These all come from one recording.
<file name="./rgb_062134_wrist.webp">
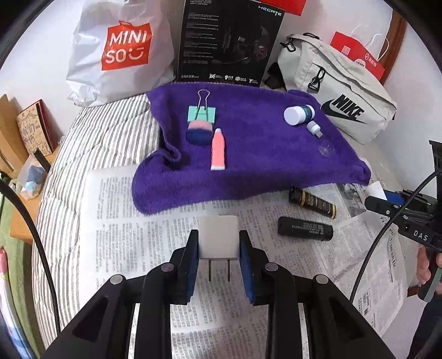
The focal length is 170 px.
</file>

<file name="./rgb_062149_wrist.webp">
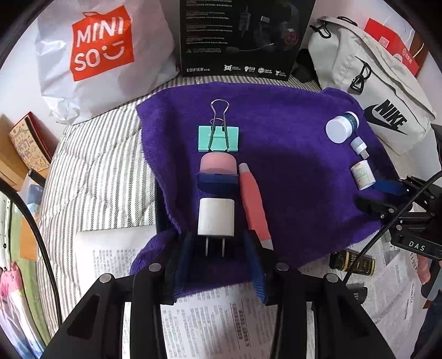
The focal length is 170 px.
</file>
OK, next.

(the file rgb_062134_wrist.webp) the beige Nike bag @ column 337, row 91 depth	27.6 centimetres
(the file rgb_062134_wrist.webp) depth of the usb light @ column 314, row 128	27.5 centimetres
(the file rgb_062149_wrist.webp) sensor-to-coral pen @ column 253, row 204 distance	14.2 centimetres
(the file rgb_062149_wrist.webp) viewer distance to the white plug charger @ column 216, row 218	12.2 centimetres
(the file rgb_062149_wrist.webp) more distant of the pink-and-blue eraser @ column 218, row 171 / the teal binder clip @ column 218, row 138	the teal binder clip
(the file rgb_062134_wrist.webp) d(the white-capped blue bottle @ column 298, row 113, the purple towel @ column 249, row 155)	14.6 centimetres
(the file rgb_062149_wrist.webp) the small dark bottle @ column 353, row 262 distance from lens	12.7 centimetres
